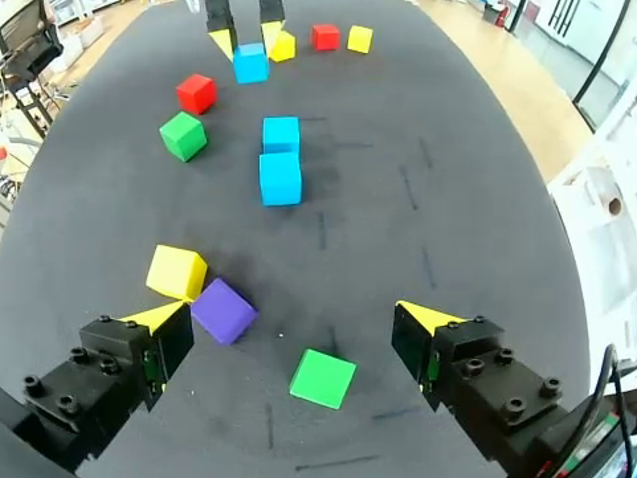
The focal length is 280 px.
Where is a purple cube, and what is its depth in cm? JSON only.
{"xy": [219, 309], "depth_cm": 15.4}
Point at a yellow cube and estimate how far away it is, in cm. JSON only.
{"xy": [178, 270], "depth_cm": 16.4}
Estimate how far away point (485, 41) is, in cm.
217.6
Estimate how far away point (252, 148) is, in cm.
25.5
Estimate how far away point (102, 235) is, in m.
0.204
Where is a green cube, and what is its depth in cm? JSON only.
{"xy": [322, 379], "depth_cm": 13.6}
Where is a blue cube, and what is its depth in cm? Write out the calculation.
Position in the image: (281, 178)
Endpoints: (280, 152), (280, 204)
Size in pixels = 204 - 152 = 52 px
Physical size ≈ 4.0 cm
Depth = focal length * physical size / size in pixels = 280 * 4.0 / 52 = 21.5 cm
